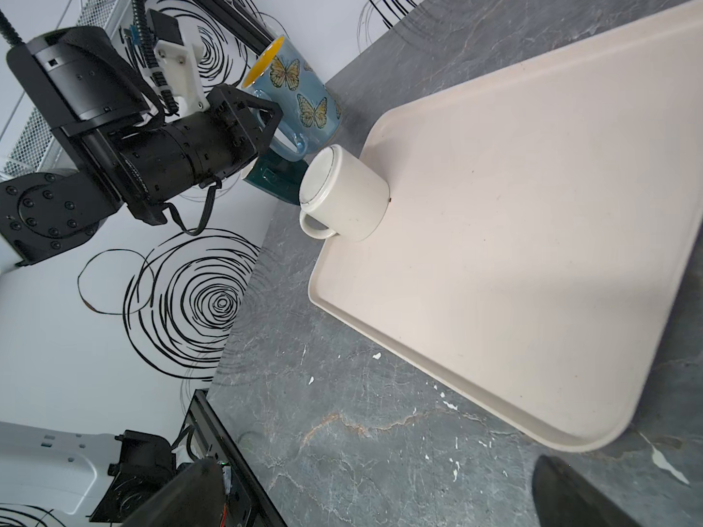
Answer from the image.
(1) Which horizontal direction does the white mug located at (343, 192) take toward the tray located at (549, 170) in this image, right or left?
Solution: right
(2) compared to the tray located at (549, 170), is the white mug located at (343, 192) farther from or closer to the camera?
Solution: farther
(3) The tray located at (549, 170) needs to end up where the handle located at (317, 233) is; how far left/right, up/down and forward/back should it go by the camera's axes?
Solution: left: 212 millimetres / down: 14 millimetres / forward: 191 millimetres
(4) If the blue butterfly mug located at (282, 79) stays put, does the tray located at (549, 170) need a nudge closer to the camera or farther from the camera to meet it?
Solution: farther
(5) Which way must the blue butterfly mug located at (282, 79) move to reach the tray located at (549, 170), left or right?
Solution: right
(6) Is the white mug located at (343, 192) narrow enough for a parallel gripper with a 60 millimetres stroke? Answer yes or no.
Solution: no
